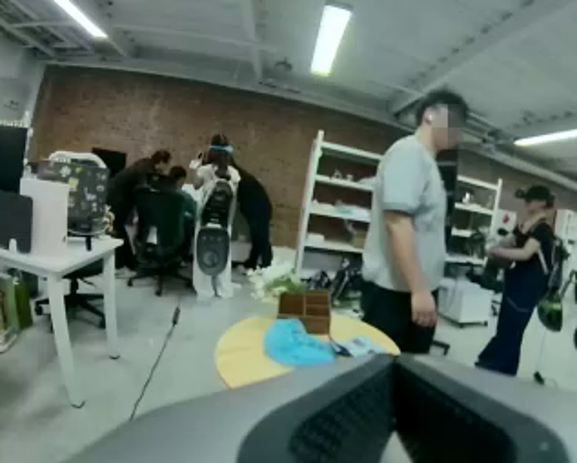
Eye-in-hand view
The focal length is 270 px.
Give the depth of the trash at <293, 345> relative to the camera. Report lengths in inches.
Roughly 32.1 inches.
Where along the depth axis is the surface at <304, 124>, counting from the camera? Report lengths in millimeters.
Roughly 4033 millimeters from the viewpoint.
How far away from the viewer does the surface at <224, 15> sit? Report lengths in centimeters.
258.5 centimeters.
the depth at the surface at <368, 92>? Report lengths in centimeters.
Estimated at 371.9 centimeters.
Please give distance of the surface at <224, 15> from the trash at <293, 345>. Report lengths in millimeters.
Around 3236 millimeters.
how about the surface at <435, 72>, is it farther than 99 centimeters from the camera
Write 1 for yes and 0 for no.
1
